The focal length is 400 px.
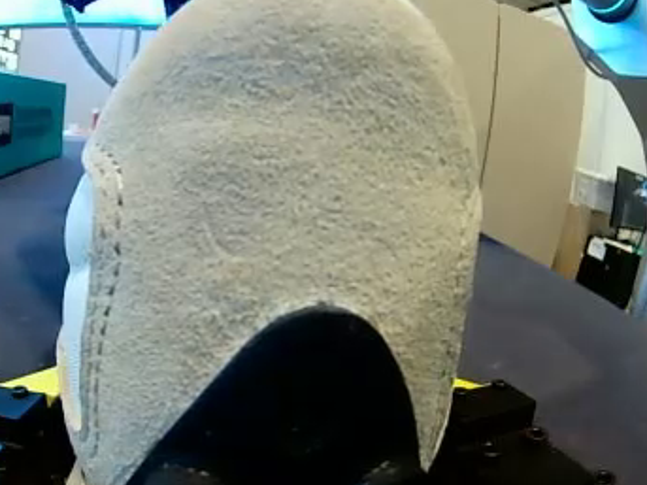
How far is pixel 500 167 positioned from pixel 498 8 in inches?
40.94

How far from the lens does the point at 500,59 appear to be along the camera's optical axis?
220.6cm

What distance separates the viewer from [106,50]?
75.18 inches

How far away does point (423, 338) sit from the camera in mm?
62

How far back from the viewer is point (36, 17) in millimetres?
1055

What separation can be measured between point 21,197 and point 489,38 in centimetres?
261.2

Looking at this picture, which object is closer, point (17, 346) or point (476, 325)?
point (17, 346)

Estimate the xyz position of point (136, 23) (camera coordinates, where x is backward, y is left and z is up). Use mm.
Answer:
(-1226, 678, 834)

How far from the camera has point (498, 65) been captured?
87.29 inches

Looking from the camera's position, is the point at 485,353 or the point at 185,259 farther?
the point at 485,353

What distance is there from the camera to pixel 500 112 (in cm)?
231.9

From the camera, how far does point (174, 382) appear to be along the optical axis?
5.2 centimetres

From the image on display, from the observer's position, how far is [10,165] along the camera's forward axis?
1.325 feet

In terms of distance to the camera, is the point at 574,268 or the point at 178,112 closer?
the point at 178,112

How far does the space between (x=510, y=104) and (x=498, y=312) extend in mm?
2510

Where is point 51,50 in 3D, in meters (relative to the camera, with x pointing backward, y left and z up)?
(-1.839, 1.641, 1.200)

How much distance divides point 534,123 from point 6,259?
2855 mm

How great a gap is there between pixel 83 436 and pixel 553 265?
10.588ft

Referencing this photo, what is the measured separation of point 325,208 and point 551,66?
9.758ft

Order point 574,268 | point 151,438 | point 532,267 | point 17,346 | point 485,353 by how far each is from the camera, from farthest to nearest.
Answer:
point 574,268 → point 532,267 → point 485,353 → point 17,346 → point 151,438

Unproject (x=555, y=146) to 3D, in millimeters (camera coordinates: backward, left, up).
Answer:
(-2440, -1684, 625)

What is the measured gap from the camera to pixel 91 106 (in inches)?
79.74

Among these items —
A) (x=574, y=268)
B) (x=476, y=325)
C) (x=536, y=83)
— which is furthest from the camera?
(x=574, y=268)
